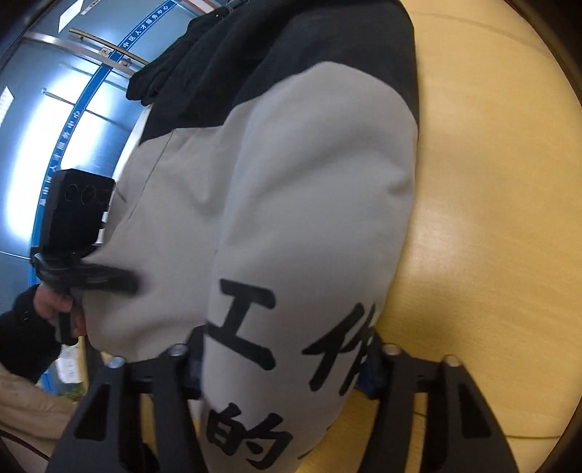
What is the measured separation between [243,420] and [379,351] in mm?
60

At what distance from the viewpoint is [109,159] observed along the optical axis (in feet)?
3.71

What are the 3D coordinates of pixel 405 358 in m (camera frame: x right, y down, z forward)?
(0.049, 0.043, 0.072)

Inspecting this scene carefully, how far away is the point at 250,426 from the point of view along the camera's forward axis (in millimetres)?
63

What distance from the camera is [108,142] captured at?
1079 millimetres

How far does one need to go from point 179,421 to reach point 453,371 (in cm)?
9.4

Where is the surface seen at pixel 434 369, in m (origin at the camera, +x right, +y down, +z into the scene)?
(0.061, 0.047, 0.065)

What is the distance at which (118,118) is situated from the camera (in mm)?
1063

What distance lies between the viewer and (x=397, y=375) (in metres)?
0.07

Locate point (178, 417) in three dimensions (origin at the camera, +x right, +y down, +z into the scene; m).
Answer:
(-0.030, 0.048, 0.046)

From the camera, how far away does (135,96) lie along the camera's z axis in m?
0.44

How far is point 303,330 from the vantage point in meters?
0.06

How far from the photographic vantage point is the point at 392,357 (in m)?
0.07

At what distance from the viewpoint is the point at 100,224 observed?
152 millimetres
